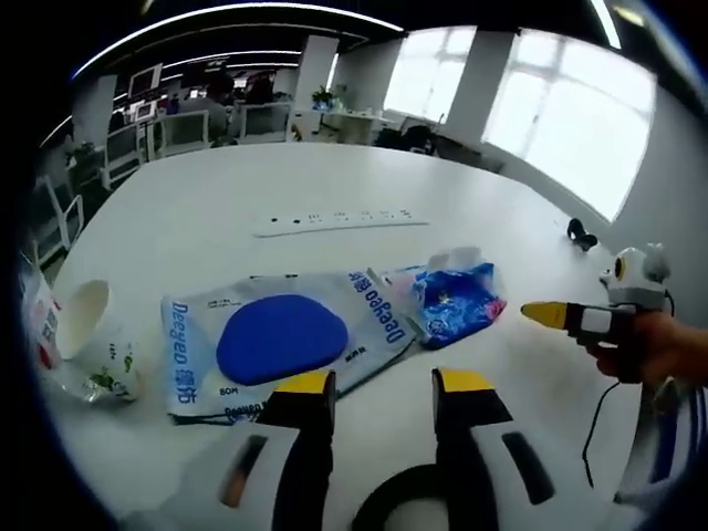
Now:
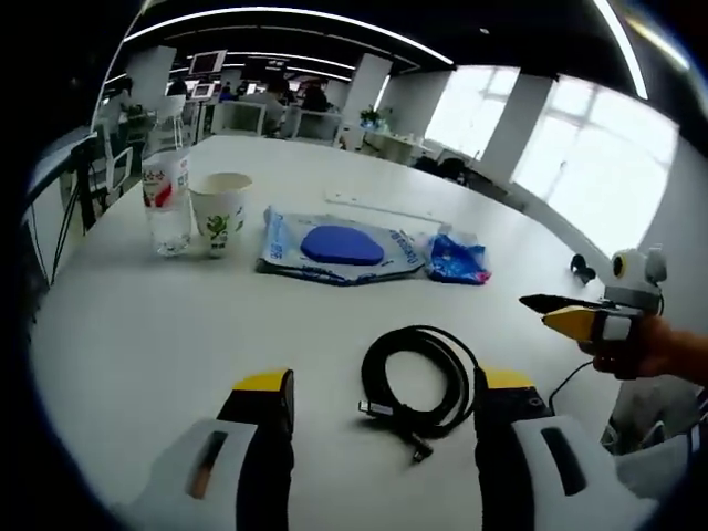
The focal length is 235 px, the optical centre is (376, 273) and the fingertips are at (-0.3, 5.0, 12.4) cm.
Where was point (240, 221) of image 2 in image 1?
[125, 358]
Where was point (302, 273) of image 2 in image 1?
[230, 420]
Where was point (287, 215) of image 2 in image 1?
[192, 299]
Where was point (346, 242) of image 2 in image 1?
[287, 330]
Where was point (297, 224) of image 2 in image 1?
[208, 311]
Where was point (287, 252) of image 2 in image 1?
[201, 383]
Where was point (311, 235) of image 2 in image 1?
[230, 331]
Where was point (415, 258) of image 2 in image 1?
[398, 330]
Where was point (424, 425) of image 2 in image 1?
out of view
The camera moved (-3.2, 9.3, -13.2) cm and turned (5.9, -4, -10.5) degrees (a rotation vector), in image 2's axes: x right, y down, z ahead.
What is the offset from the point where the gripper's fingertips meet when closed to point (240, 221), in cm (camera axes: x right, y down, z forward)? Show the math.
Match in image 1: (125, 358)
Lens distortion: too large to triangulate
Depth by eye ≈ 22.1 cm
Right of the camera ≈ -14.8 cm
Down from the camera ≈ -5.6 cm
From the fingertips = (right, down, depth) − fingertips = (-14.8, -5.6, 22.1) − (-0.3, 5.0, 12.4) = (-14.5, -10.6, 9.7) cm
Between the fingers? no
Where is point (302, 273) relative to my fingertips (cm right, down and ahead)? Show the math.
Match in image 1: (230, 420)
Lens distortion: too large to triangulate
Depth by eye ≈ 24.5 cm
Right of the camera ≈ -8.0 cm
Down from the camera ≈ 0.1 cm
From the fingertips = (right, down, depth) − fingertips = (-8.0, 0.1, 24.5) − (-0.3, 5.0, 12.4) = (-7.7, -4.9, 12.1) cm
Between the fingers? no
